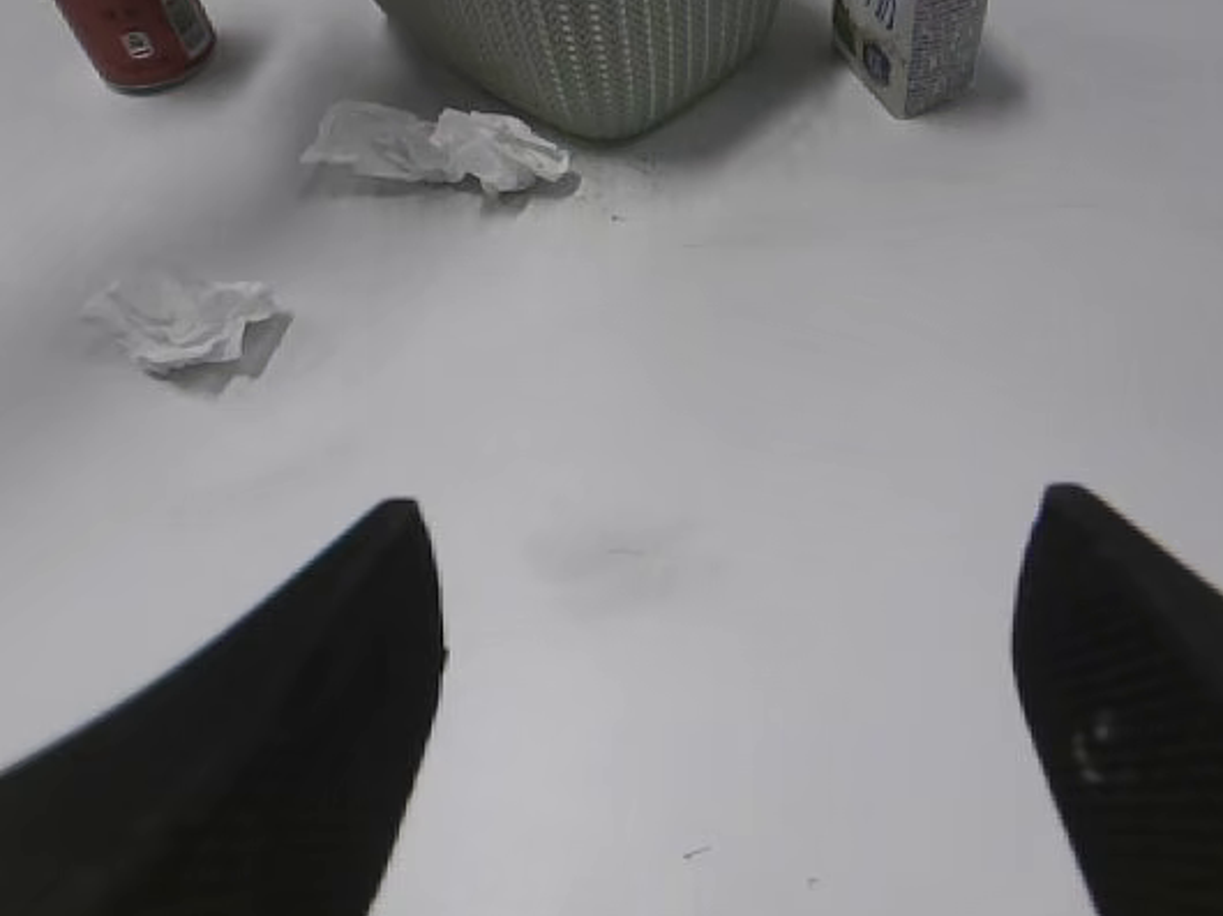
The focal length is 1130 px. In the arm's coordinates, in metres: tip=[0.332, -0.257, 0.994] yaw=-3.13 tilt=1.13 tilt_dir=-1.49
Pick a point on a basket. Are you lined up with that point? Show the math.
Basket: at (596, 42)
Going straight down, the gripper lands: below the picture
Gap right in the picture ~ -0.066 m
Gap up in the picture ~ 0.311 m
Picture right, in the arm's axes = (cos(yaw), sin(yaw)) = (cos(-3.13), sin(-3.13)) = (-1.000, -0.012)
Picture up, in the arm's axes = (-sin(yaw), cos(yaw)) = (0.012, -1.000)
Move = gap right * picture right + gap up * picture up = -0.066 * (-1.000, -0.012) + 0.311 * (0.012, -1.000) = (0.070, -0.310) m
Target = tip + move = (0.332, -0.257) + (0.070, -0.310) = (0.402, -0.567) m
Distance to move = sqrt(0.070**2 + (-0.310)**2) = 0.318 m
Lined up (within 0.02 m)? 0.318 >= 0.02, so no
